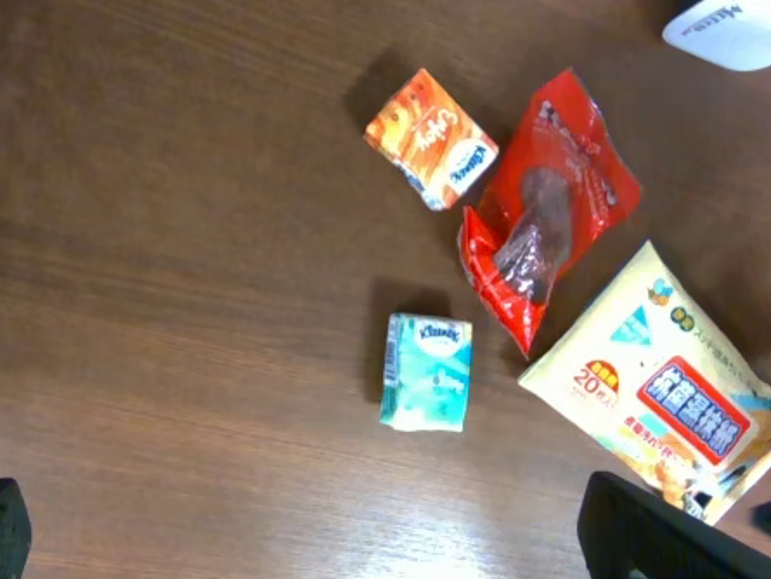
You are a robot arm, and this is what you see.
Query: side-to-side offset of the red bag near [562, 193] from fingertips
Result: Right: 167 millimetres.
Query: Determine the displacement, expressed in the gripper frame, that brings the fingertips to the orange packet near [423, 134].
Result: Right: 72 millimetres, up: 15 millimetres and forward: 292 millimetres.
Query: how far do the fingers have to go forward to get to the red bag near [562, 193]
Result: About 293 millimetres.
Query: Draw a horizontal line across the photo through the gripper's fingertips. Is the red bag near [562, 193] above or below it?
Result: Above.
